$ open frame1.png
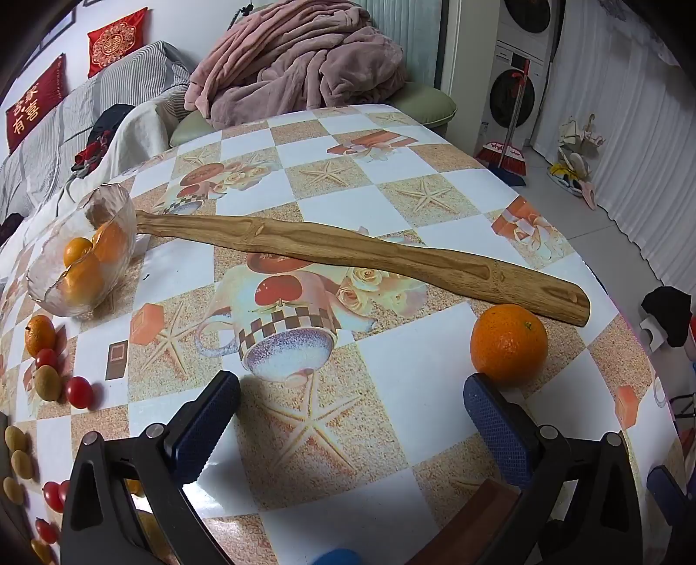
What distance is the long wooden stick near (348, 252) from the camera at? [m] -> approx. 0.147 meters
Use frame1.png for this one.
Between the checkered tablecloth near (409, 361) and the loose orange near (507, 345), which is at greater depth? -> the checkered tablecloth
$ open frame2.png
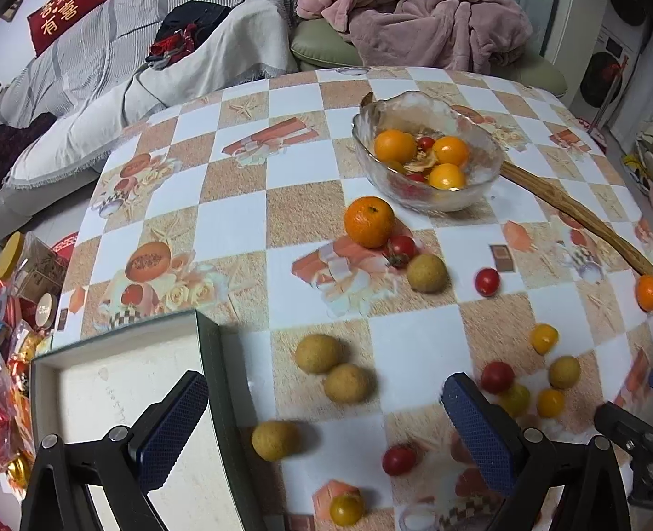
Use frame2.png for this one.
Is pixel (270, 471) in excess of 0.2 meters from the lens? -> no
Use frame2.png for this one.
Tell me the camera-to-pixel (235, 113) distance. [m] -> approx. 0.311 meters
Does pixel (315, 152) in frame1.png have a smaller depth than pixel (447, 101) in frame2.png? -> yes
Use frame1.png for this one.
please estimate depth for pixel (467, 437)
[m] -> approx. 0.097 meters
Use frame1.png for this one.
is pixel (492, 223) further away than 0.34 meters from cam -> no
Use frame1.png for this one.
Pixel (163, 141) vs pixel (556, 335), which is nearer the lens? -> pixel (556, 335)
